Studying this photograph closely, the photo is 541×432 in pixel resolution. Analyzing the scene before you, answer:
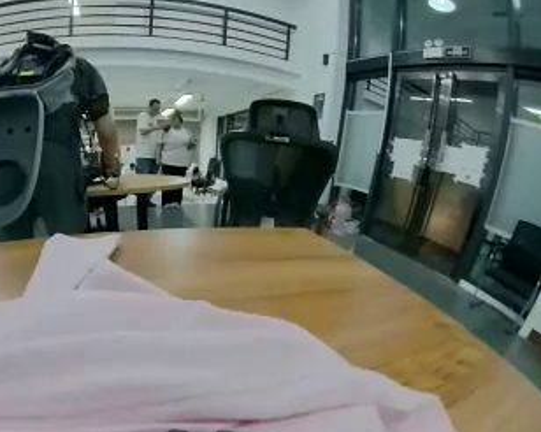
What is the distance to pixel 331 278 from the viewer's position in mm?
384

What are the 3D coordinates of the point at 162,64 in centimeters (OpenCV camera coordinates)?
(-162.2, -264.7, 420.1)

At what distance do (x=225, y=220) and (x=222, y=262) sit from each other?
115.5 cm

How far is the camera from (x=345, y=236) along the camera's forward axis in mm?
4116

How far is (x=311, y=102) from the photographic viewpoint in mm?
4970

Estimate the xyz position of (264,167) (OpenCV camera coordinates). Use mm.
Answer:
(-24, -214, 1230)

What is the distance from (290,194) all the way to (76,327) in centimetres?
115.2

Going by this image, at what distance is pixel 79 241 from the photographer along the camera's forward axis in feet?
1.136

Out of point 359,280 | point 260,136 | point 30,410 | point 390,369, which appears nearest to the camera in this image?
point 30,410

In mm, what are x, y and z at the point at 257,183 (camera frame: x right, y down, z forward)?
(-58, -150, 1268)

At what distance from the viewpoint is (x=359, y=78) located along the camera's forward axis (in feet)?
14.770

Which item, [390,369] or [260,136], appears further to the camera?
[260,136]

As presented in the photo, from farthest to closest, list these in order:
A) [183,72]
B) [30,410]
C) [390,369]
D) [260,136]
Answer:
[183,72] → [260,136] → [390,369] → [30,410]

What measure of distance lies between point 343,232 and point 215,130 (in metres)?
4.147

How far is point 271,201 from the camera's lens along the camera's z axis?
1288 millimetres

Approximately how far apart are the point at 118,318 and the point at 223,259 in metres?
0.214

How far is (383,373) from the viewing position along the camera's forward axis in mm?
202

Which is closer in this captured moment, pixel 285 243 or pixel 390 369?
pixel 390 369

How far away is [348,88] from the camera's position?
4.708m

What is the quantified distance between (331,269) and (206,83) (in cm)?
572.6

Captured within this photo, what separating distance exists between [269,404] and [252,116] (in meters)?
1.230

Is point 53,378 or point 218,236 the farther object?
point 218,236

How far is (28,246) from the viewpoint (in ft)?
1.097
